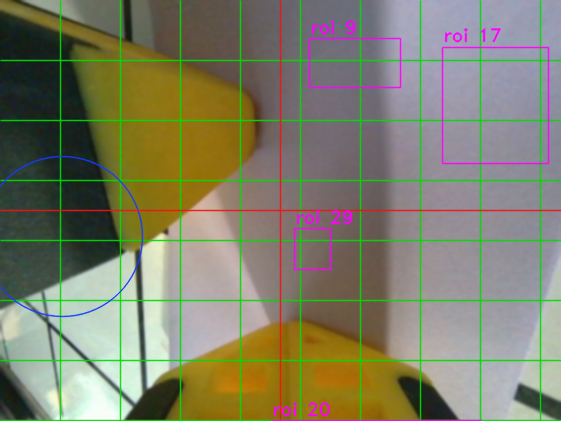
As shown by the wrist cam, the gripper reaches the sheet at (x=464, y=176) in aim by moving up.
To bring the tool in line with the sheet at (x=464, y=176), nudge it right.
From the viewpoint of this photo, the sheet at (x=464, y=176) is 6.1 centimetres away.
